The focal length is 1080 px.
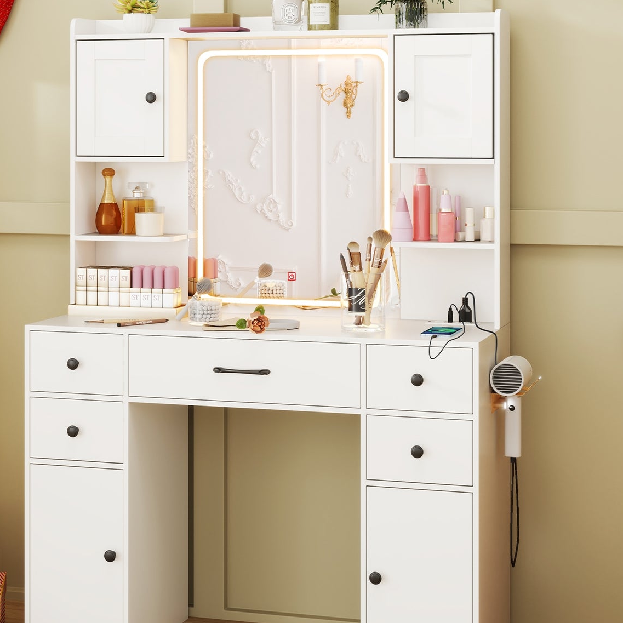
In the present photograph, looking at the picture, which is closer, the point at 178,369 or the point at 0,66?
the point at 178,369

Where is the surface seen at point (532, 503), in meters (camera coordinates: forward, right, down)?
(3.20, 0.65, 0.57)

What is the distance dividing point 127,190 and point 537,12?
1335mm

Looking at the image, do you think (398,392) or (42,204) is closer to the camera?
(398,392)

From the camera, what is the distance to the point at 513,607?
10.6 feet

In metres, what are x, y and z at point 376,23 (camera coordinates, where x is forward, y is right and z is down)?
(3.15, 0.19, -0.83)

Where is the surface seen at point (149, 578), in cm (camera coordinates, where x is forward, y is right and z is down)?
(312, -47, 78)

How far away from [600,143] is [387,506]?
3.90 feet

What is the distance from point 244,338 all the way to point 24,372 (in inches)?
27.9

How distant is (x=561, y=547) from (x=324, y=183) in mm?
1284

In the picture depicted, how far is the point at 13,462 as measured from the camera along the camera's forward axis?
356cm

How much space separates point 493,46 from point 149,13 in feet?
3.36

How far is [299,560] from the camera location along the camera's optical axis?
3360mm

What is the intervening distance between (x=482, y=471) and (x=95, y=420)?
3.50 ft

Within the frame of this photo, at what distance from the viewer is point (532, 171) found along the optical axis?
10.3 ft

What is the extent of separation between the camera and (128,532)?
2.98 metres

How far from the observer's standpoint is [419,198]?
306 centimetres

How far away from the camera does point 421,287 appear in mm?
3186

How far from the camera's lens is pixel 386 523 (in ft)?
9.26

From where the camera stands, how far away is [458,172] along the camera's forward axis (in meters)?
3.11

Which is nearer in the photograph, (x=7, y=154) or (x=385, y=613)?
(x=385, y=613)
